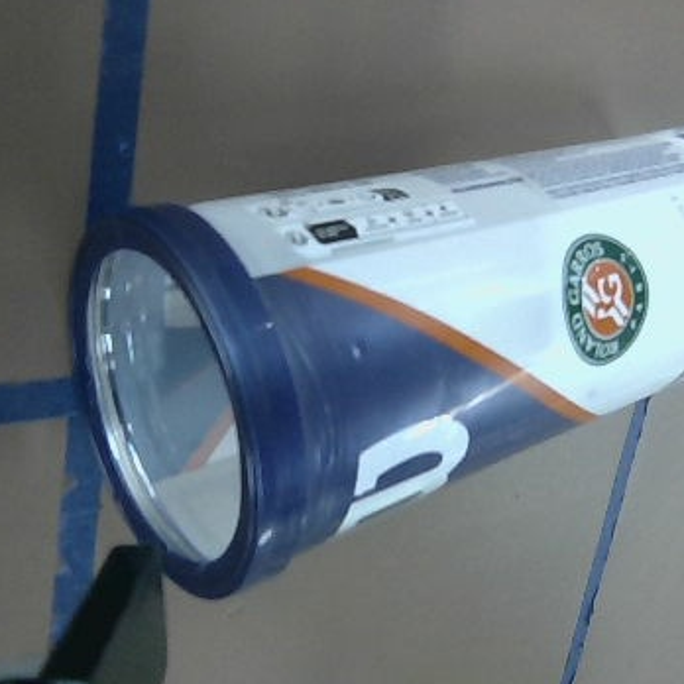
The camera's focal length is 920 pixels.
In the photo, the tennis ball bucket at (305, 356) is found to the left of the gripper.
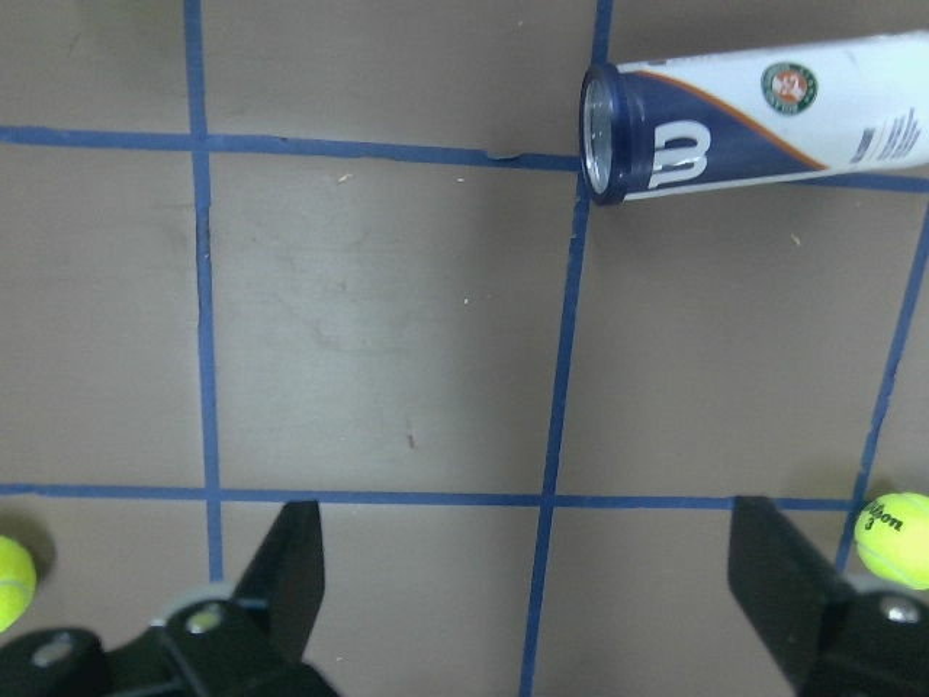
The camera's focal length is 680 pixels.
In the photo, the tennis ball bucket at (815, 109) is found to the right of the gripper.
